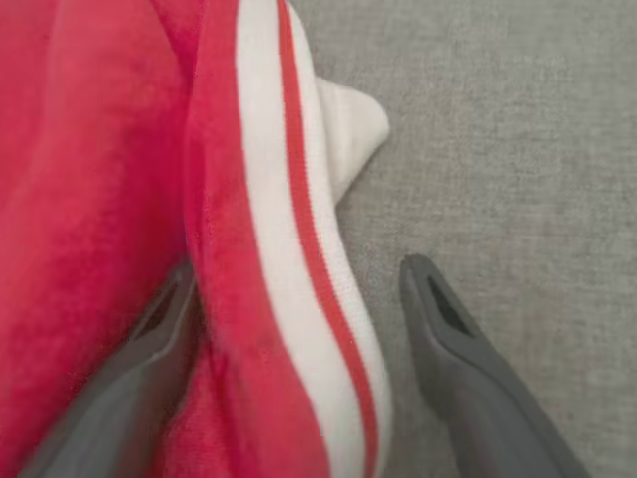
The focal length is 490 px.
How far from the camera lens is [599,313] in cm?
9.2

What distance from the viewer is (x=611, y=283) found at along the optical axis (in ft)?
0.311

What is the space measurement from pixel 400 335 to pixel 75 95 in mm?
83

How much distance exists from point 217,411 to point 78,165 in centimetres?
5.5

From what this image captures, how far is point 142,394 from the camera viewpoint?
7.5 cm

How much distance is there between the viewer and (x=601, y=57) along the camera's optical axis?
129mm

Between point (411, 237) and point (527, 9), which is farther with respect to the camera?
point (527, 9)

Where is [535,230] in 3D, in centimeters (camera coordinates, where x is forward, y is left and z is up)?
(10.5, -4.7, 0.2)

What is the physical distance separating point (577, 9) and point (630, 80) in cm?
3.4

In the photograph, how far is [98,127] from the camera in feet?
0.325

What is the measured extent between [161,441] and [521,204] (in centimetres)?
8.8

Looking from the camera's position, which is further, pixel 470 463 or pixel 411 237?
pixel 411 237

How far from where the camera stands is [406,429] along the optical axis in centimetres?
8.8

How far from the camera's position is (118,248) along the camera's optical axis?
0.094 metres

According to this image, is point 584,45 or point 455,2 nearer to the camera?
point 584,45

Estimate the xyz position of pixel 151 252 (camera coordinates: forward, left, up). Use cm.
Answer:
(10.0, 3.4, -0.3)

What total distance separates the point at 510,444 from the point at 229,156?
0.231 ft

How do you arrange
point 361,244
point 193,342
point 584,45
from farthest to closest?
point 584,45 > point 361,244 > point 193,342

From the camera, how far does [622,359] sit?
8.7 cm

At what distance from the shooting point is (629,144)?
0.112m

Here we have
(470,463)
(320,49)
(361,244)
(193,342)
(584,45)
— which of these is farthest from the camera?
(320,49)

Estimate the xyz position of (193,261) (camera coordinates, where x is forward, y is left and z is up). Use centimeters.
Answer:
(9.7, 2.5, -0.5)

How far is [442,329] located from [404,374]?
1.4 centimetres
